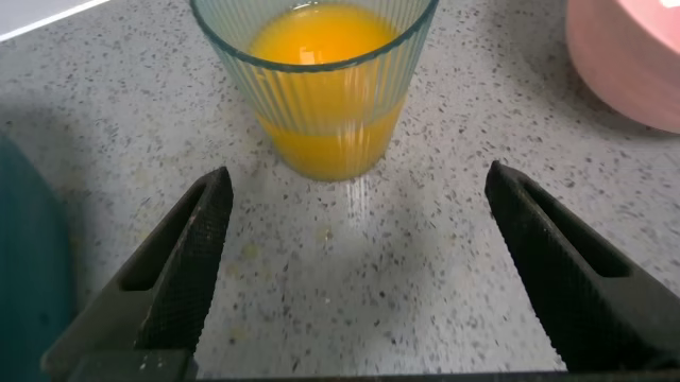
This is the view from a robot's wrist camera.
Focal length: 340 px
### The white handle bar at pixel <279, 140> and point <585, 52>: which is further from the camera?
can't see any white handle bar

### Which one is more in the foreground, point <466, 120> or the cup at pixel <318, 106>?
the cup at pixel <318, 106>

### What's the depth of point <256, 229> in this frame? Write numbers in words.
one hundred ninety-three millimetres

